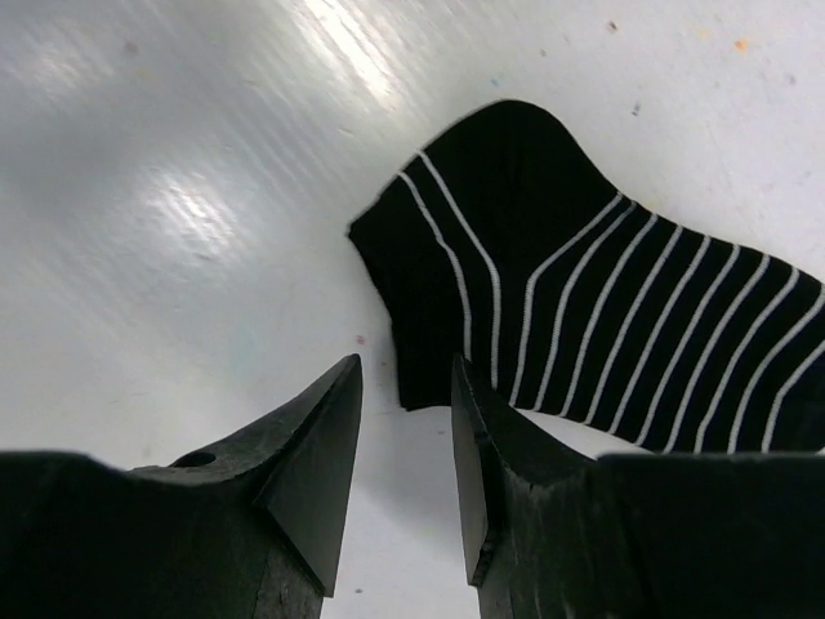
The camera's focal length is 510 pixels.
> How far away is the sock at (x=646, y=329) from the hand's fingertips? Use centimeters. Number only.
8.8
